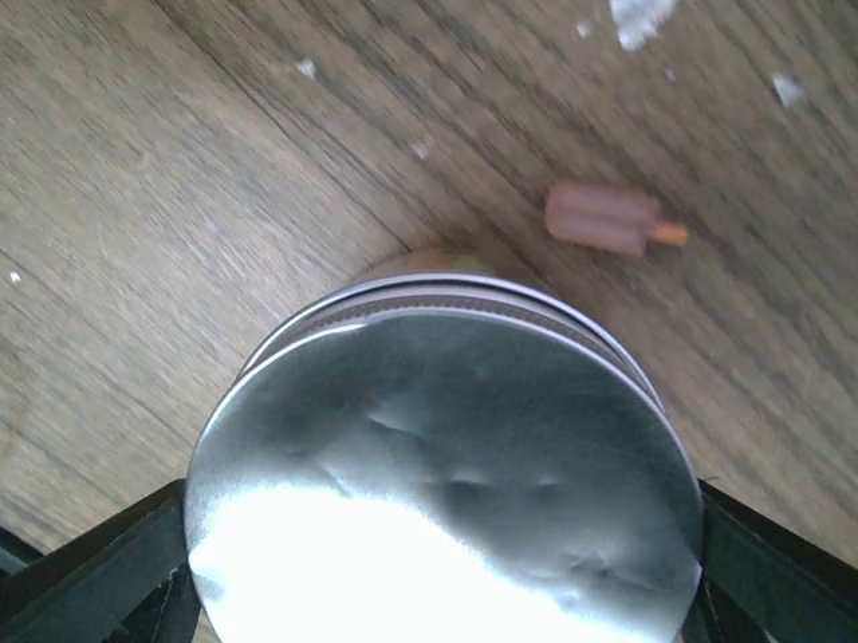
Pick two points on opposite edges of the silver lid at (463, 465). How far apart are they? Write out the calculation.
Real span ≈ 7.4 cm
Endpoints: (190, 466), (686, 465)
Apparent span = √((686 - 190)² + (466 - 465)²) = 496 px
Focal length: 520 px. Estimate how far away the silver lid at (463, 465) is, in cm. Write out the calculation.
Depth = focal length × real span / apparent span = 520 × 7.4 / 496 = 7.8 cm
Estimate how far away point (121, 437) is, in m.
0.17
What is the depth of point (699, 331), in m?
0.15
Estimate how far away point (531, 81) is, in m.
0.13
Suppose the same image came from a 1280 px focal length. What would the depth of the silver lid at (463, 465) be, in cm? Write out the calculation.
Depth = focal length × real span / apparent span = 1280 × 7.4 / 496 = 19.1 cm
